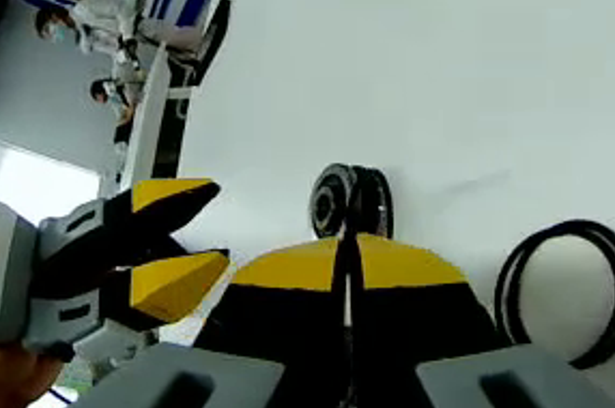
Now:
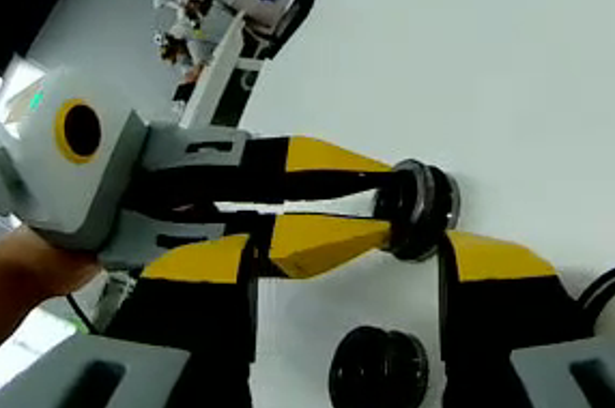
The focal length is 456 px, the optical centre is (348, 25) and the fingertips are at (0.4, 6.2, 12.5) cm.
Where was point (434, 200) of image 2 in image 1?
[361, 196]
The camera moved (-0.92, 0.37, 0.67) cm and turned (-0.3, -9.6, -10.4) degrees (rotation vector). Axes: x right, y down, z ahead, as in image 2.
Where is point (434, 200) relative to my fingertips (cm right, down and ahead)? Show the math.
Match in image 1: (361, 196)
Lens distortion: too large to triangulate
Estimated depth ≈ 16.5 cm
Right of the camera ≈ 3.3 cm
Down from the camera ≈ 6.8 cm
Offset = (right, down, depth) - fingertips = (3.3, 6.8, 16.5) - (0.4, 6.2, 12.5) = (2.9, 0.6, 4.0) cm
Is that point where the fingertips would close? no
